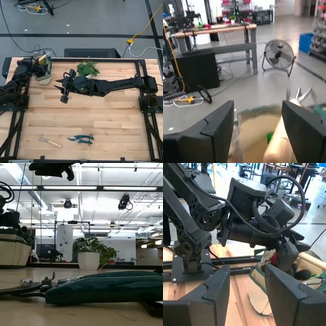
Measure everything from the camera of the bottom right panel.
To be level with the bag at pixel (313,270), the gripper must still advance 0.238 metres.
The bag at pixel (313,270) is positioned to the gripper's right.
